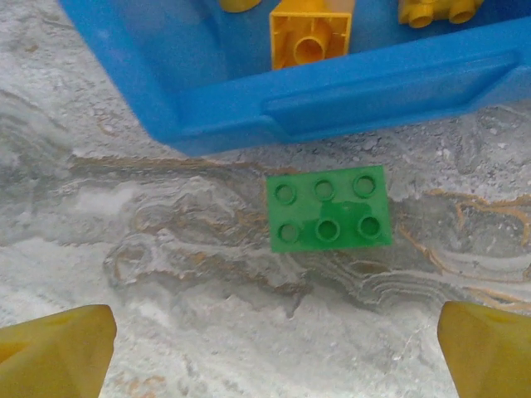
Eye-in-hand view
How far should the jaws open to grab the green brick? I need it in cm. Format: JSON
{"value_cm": 3}

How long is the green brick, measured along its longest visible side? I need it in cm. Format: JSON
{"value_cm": 5}

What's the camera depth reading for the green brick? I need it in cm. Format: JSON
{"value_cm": 13}

